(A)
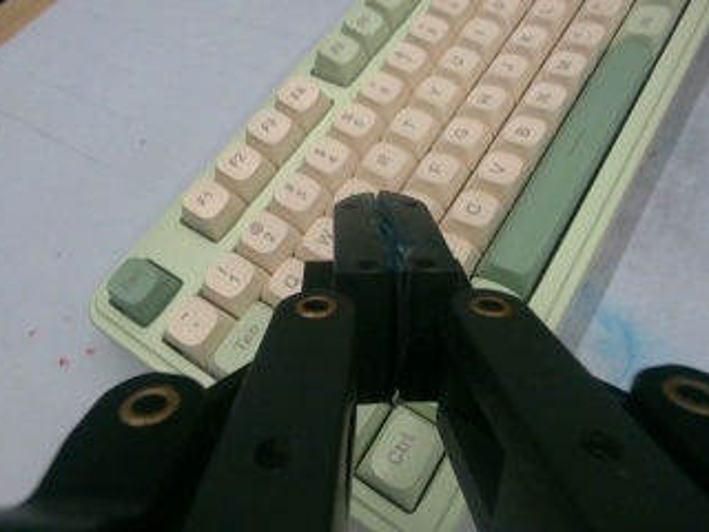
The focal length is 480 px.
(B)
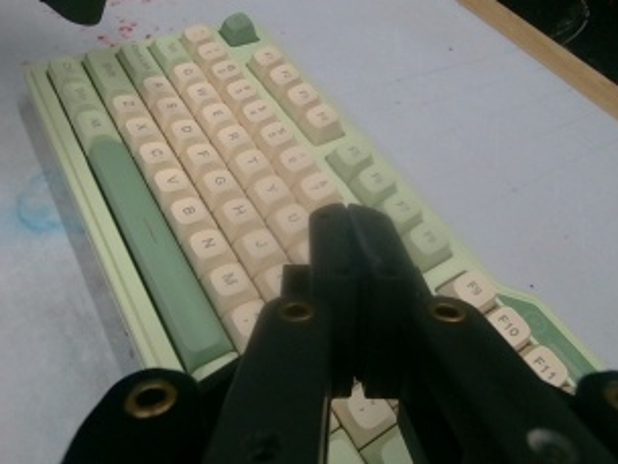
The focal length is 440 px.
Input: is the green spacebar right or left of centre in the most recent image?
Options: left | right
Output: left
